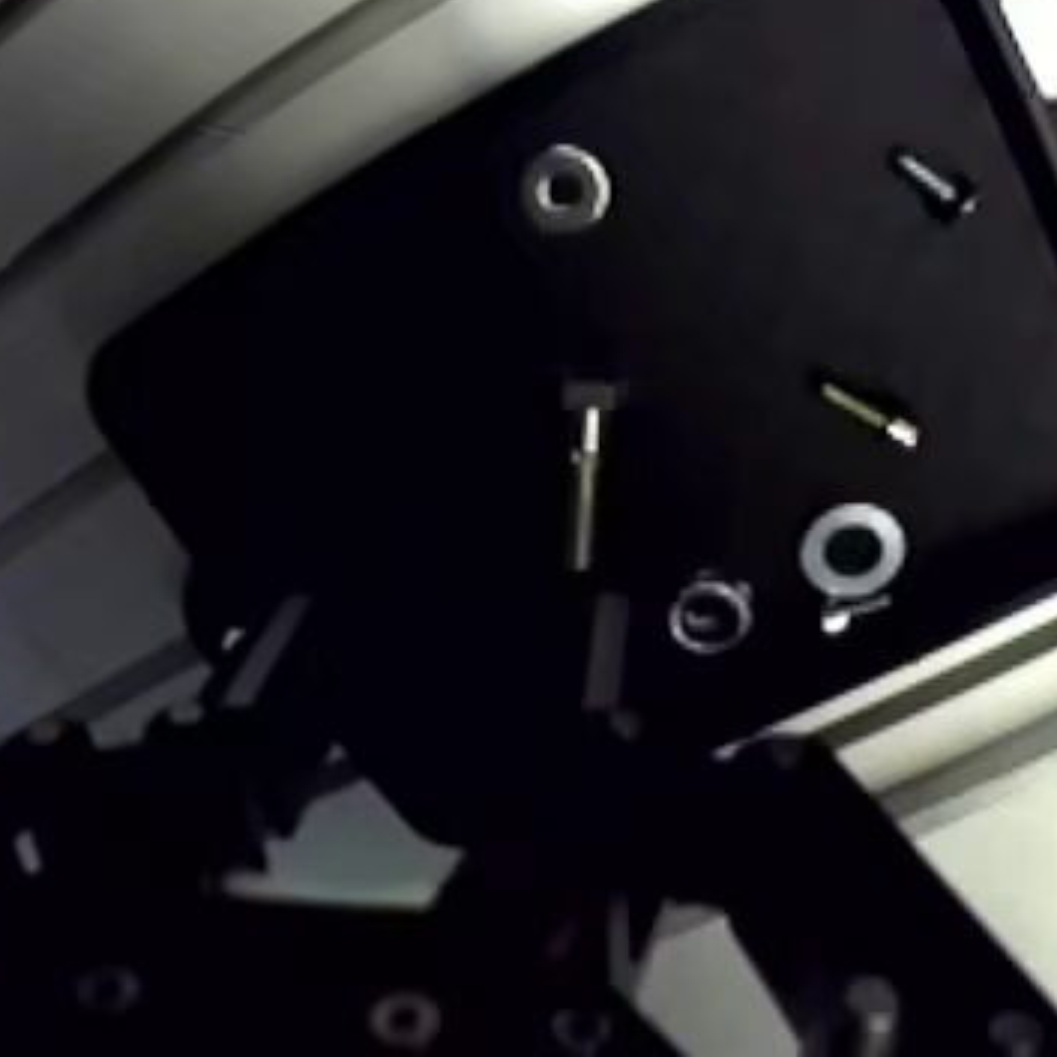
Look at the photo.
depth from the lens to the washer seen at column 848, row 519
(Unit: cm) 24.9 cm
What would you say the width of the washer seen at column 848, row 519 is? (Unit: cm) 2.4 cm
